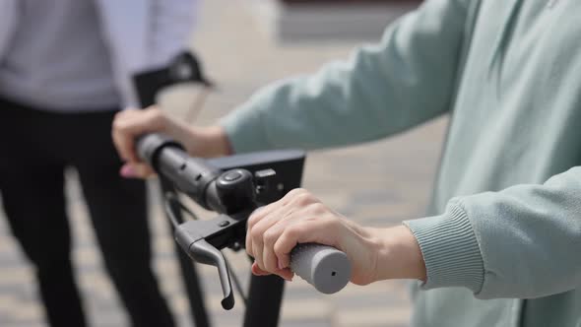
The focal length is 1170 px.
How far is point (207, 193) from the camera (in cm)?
137.3
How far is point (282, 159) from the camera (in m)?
1.439
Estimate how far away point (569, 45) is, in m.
1.308
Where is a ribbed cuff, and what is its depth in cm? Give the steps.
Location: (449, 249)
Edges: (434, 216), (474, 292)
Apparent span = sqrt((474 - 434)^2 + (292 - 216)^2) = 86 px
True span: about 8.7 cm
Depth = focal length * true span / apparent span = 1170 * 8.7 / 86 = 118.4 cm
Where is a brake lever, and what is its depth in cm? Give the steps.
Location: (212, 244)
Edges: (206, 221), (230, 308)
Apparent span = sqrt((230 - 206)^2 + (308 - 221)^2) = 90 px
True span: about 9.6 cm
Depth = focal length * true span / apparent span = 1170 * 9.6 / 90 = 124.8 cm
